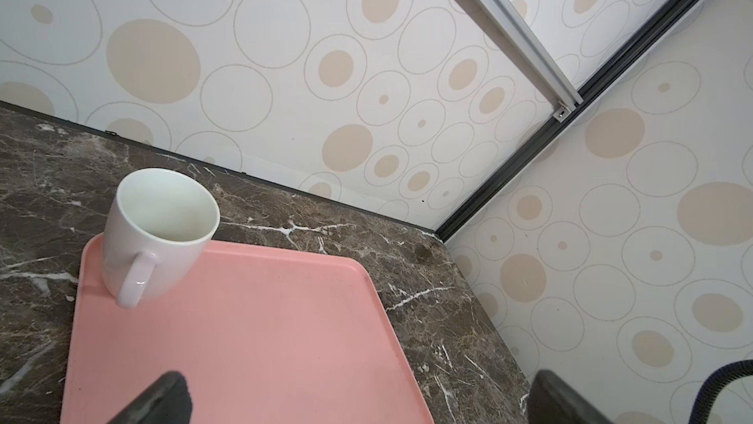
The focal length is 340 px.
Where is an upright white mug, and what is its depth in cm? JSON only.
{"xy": [161, 220], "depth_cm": 33.1}
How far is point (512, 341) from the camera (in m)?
0.791
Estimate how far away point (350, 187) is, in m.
0.730
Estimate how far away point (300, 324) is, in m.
0.420
